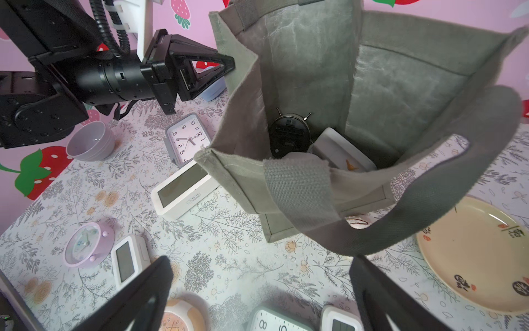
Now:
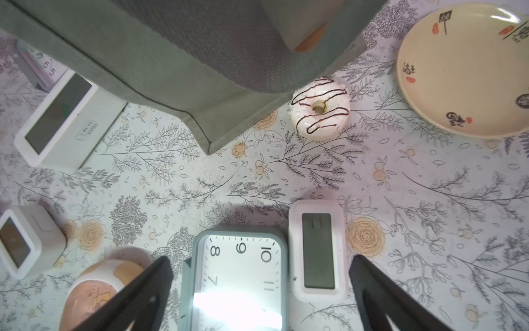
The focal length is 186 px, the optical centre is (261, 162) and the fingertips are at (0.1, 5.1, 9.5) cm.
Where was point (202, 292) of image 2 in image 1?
out of view
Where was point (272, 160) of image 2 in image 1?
[314, 263]
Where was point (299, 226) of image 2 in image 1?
[330, 329]
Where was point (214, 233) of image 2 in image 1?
[265, 309]
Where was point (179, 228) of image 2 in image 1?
[235, 293]
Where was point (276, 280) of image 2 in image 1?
out of view
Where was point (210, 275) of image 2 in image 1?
out of view
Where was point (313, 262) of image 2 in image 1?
out of view
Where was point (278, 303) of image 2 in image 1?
out of view
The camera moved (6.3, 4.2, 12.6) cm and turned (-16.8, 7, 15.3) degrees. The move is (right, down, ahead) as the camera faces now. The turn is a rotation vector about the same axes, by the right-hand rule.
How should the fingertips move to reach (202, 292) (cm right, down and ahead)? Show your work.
Match in image 1: out of view, so can't triangulate
Depth by eye ≈ 19.5 cm
Right of the camera ≈ -6.2 cm
Down from the camera ≈ 12.7 cm
Offset = (right, down, depth) - fingertips = (-6.2, 12.7, 19.5) - (0.1, 5.1, 9.5) = (-6.3, 7.6, 10.0) cm
Is that point where the fingertips would close? no
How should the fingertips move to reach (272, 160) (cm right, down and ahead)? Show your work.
Match in image 1: (314, 263)
Lens distortion: small
With the camera's turn undone = (314, 263) rotated by (16.8, -7, -15.3) degrees = (301, 187)
Parallax in x = 301 - 272 = 29 px
Pixels from centre = 301 - 261 = 40 px
Depth = (focal length · move right - pixels from centre · move ahead) / parallax = (186 · 6.3 - 40 · 12.6) / 29 = (1171.8 - 504) / 29 = 667.8 / 29 = 23.0 cm
Right of the camera = (x - centre x) · depth / focal length = (272 - 261) · 23.0 / 186 = 1.4 cm
Down from the camera = (y - centre y) · depth / focal length = (160 - 162) · 23.0 / 186 = -0.2 cm
Offset = (right, down, depth) - fingertips = (1.4, -0.2, 23.0) - (0.1, 5.1, 9.5) = (1.3, -5.3, 13.5) cm
Is that point where the fingertips would close? no
